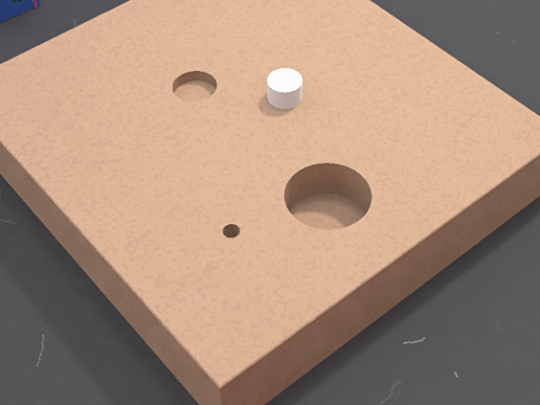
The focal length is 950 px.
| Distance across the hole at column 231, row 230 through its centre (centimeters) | 0.7 cm |
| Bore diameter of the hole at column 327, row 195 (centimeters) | 3.4 cm |
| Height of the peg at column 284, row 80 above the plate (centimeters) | 1.0 cm |
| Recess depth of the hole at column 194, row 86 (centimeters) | 0.6 cm |
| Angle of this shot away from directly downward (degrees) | 40 deg |
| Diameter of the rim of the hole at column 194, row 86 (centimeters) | 1.9 cm |
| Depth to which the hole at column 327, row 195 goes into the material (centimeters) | 1.9 cm |
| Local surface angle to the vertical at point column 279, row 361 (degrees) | 0 deg |
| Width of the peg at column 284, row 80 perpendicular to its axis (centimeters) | 1.4 cm |
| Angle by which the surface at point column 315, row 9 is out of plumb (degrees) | 90 deg |
